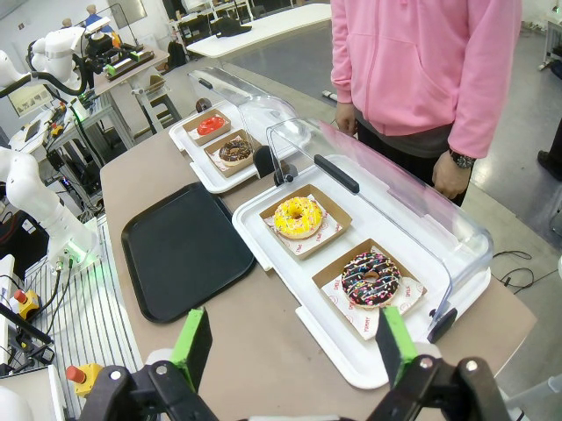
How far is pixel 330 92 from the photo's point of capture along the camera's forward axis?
8.526 feet

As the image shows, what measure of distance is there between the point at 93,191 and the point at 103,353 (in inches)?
83.69

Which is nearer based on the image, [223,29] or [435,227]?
[435,227]

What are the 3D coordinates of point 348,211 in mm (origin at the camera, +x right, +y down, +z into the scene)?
(133, -11, 624)

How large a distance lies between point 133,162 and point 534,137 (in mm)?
2481

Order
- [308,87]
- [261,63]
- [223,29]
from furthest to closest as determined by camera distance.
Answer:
1. [261,63]
2. [308,87]
3. [223,29]

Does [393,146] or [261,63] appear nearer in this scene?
[393,146]

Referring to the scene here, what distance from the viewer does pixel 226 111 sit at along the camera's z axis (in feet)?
3.45

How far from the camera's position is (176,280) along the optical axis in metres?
0.62

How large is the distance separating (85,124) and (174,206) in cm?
143.6

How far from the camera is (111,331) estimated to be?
2.416ft

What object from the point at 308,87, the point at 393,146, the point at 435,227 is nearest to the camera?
the point at 435,227

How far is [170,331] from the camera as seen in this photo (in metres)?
0.54

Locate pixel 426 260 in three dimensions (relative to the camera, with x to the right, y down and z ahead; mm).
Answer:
(250, 75, 505)

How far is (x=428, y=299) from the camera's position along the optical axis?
45.7 centimetres

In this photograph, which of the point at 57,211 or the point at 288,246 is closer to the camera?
the point at 288,246

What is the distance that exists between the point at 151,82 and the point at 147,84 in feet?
0.27

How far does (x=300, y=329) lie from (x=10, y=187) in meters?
0.80

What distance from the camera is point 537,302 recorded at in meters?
1.06

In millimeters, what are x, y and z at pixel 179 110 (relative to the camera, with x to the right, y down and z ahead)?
(-1032, -1089, 2974)

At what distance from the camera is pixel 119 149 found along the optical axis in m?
2.70

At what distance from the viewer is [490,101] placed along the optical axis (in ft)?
1.40

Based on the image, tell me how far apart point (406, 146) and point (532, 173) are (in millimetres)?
1526
